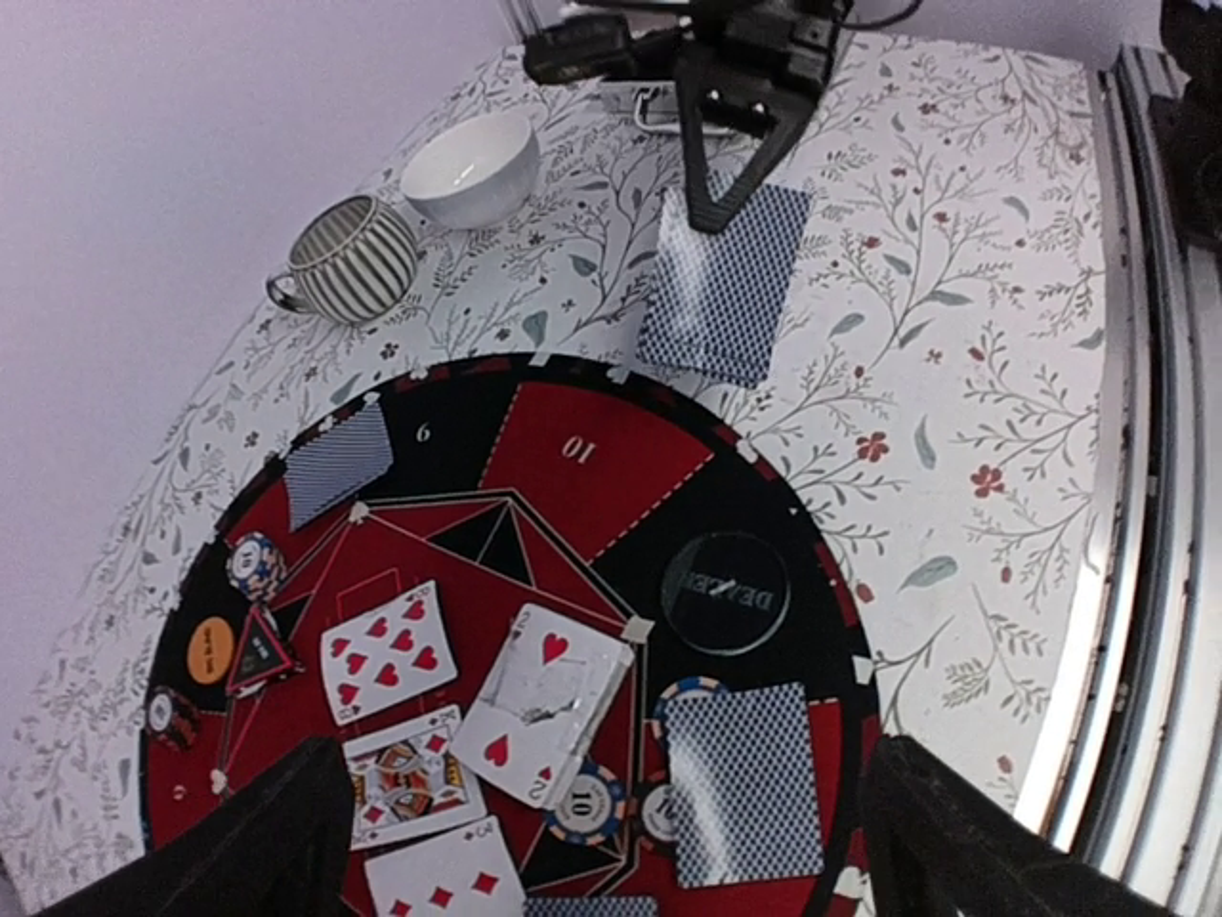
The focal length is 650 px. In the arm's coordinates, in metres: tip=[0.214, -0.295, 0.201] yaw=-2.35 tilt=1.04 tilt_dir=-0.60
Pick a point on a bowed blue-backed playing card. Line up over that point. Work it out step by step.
Bowed blue-backed playing card: at (722, 285)
Going straight down, the gripper lands at: (735, 802)
Offset right in the picture: about 0.023 m
Offset up in the picture: about 0.213 m
Picture right, in the arm's axes = (cos(yaw), sin(yaw)) = (cos(-2.35), sin(-2.35)) = (-0.703, -0.711)
Picture up, in the arm's axes = (-sin(yaw), cos(yaw)) = (0.711, -0.703)
Move = offset right * picture right + offset up * picture up = 0.023 * (-0.703, -0.711) + 0.213 * (0.711, -0.703) = (0.135, -0.166) m
Goal = tip + move = (0.214, -0.295) + (0.135, -0.166) = (0.349, -0.461) m
Distance to move = sqrt(0.135^2 + (-0.166)^2) = 0.214 m
Already lined up (within 0.02 m)? 0.214 >= 0.02, so no
